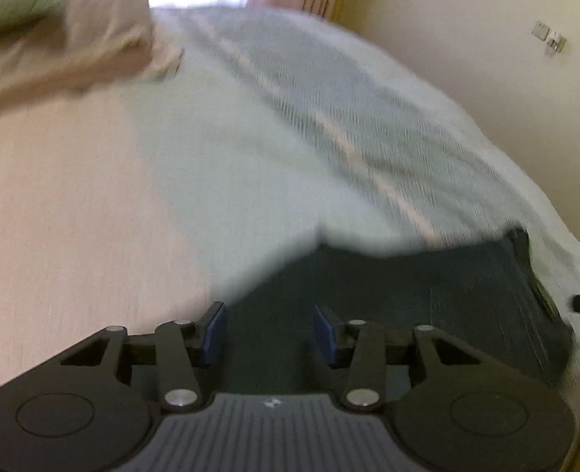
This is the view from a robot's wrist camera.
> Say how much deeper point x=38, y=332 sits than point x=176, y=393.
101 mm
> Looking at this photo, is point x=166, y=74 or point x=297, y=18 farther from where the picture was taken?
Point x=297, y=18
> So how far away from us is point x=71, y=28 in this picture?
325 mm
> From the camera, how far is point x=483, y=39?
1022 mm
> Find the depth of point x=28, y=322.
165 mm
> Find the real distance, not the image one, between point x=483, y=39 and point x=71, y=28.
1544 mm
